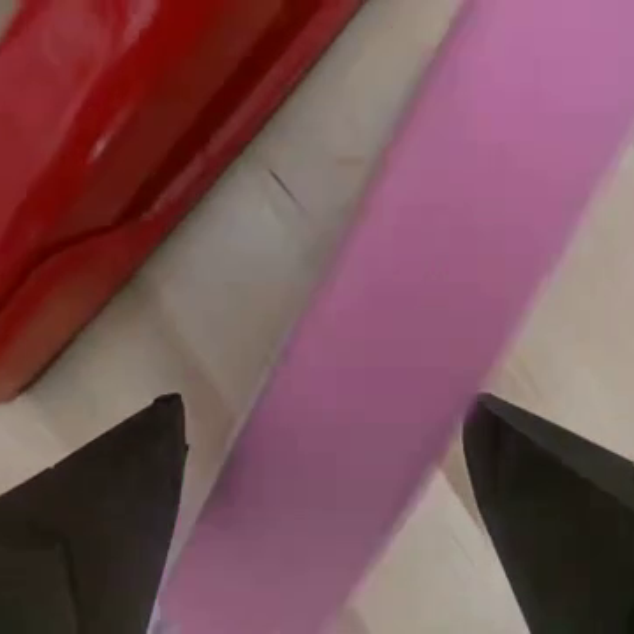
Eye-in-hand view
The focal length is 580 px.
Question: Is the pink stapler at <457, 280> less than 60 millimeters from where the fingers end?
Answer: yes

